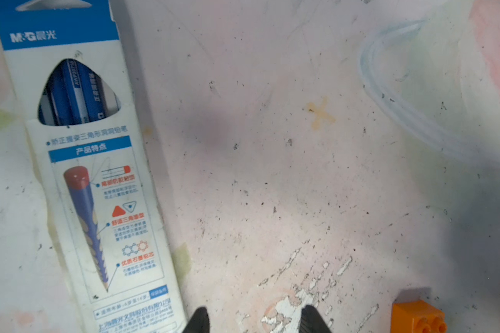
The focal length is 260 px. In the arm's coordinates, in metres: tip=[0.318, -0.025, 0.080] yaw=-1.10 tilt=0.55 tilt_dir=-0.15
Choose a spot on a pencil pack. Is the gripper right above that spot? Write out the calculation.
Pencil pack: pixel (85, 164)
Going straight down, the gripper lands at: (217, 245)
Gap right in the image ~ -0.067 m
Gap up in the image ~ 0.050 m
Image right, in the arm's axes = (cos(yaw), sin(yaw)) = (cos(-1.10), sin(-1.10)) = (0.454, -0.891)
Image up, in the arm's axes = (-sin(yaw), cos(yaw)) = (0.891, 0.454)
Move = gap right * image right + gap up * image up = -0.067 * (0.454, -0.891) + 0.050 * (0.891, 0.454) = (0.014, 0.082) m
New position = tip + move = (0.318, -0.025) + (0.014, 0.082) = (0.332, 0.057) m
Length of the move = sqrt(0.014**2 + 0.082**2) = 0.083 m
Lined up (within 0.02 m)? 0.083 >= 0.02, so no
